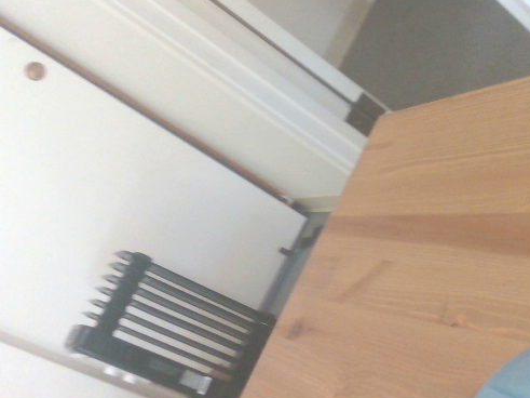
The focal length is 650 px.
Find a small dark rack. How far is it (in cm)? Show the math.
Position in the image: (227, 342)
Endpoints: (148, 379), (194, 282)
Apparent size = √((194 − 148)² + (379 − 282)²) = 107 px
True size ≈ 31.3 cm
Depth = focal length × true size / apparent size = 650 × 31.3 / 107 = 190.1 cm
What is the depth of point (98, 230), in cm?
214.1
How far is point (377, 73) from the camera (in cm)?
275.9
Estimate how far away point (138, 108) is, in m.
2.237
